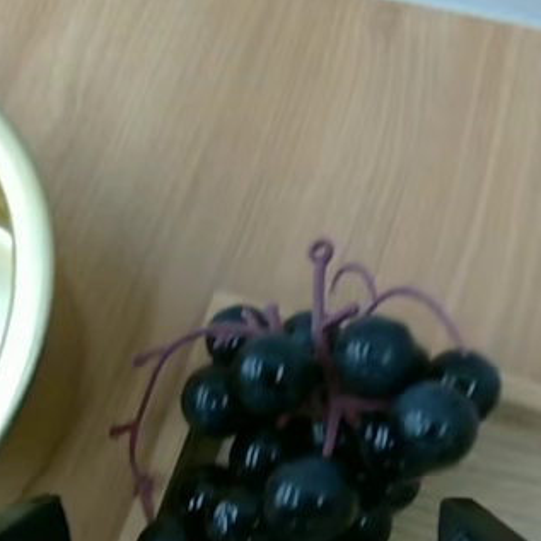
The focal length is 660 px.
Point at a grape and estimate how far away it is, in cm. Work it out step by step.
Location: (308, 495)
Opposite edges: (263, 503), (359, 503)
Size in pixels = 359 − 263 = 96 px
Physical size ≈ 2.1 cm
Depth = focal length × physical size / size in pixels = 660 × 2.1 / 96 = 14.4 cm
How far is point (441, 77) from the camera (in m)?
0.255
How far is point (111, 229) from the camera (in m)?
0.244
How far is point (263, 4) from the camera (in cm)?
27.0
